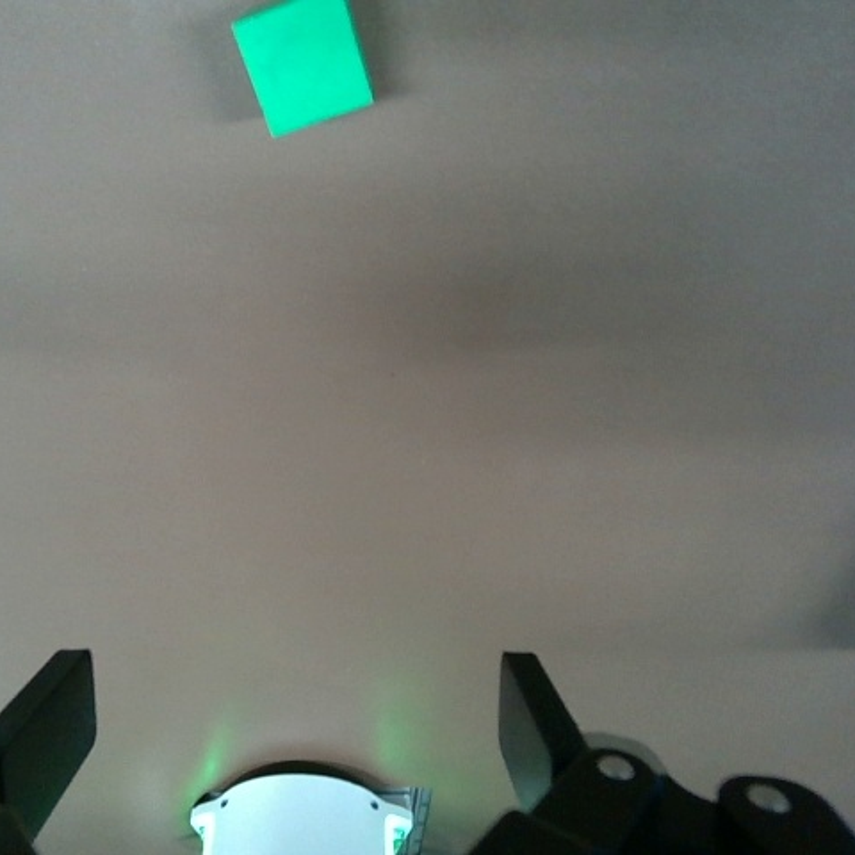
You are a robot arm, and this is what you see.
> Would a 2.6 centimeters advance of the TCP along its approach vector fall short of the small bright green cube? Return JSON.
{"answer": true}
